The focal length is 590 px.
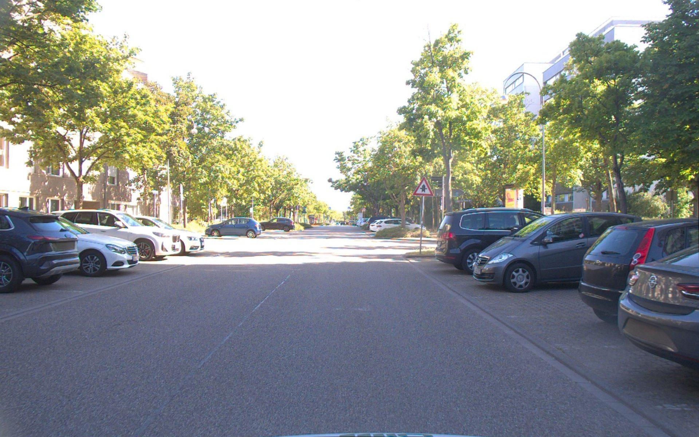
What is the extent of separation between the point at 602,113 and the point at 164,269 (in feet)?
48.8

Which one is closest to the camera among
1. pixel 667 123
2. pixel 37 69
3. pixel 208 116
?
pixel 37 69

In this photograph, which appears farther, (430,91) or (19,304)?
(430,91)

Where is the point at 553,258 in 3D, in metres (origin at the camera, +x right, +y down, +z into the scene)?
(4.14, 0.86, 12.30)

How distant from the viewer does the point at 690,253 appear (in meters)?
5.56

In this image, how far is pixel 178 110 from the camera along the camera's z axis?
3541cm

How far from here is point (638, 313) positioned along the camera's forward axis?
540 cm

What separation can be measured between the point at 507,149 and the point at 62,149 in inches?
1331

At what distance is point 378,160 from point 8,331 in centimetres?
3934

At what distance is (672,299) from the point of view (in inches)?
199

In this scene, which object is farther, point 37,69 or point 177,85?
point 177,85

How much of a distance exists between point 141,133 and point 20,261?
15927mm

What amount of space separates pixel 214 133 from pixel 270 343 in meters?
36.7

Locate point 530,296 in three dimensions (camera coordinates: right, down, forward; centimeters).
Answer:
(346, 153, 1164)

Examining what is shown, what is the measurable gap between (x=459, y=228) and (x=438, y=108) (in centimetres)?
912

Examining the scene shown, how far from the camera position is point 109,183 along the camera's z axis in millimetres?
44464

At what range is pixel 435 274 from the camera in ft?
53.9

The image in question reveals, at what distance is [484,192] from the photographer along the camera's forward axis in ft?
168

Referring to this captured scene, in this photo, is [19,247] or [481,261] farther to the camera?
[481,261]

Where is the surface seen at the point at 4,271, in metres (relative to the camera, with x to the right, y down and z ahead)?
(-6.78, 1.04, 11.35)

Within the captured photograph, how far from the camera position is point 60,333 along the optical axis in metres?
7.90

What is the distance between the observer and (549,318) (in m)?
9.12

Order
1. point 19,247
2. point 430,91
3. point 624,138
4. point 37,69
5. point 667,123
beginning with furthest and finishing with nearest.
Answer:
point 430,91, point 667,123, point 624,138, point 37,69, point 19,247
